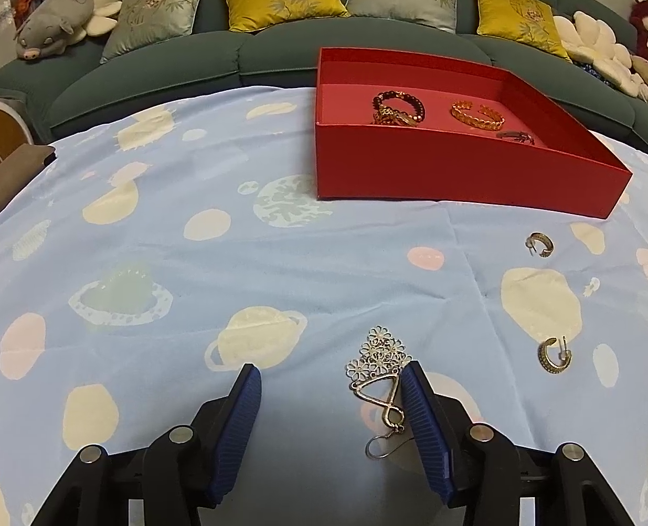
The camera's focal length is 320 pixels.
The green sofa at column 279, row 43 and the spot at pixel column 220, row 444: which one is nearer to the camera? The spot at pixel column 220, row 444, it seems.
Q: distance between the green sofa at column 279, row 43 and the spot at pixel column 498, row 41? Roughly 75 centimetres.
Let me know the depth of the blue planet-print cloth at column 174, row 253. Roughly 17 centimetres.
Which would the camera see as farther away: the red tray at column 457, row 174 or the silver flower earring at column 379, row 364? The red tray.
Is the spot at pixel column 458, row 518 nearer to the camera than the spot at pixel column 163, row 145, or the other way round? The spot at pixel column 458, row 518 is in front.
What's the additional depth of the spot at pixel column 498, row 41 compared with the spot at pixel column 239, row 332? Depth difference is 69 centimetres.
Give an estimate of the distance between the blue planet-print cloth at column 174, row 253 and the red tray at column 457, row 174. Close to 17 centimetres.
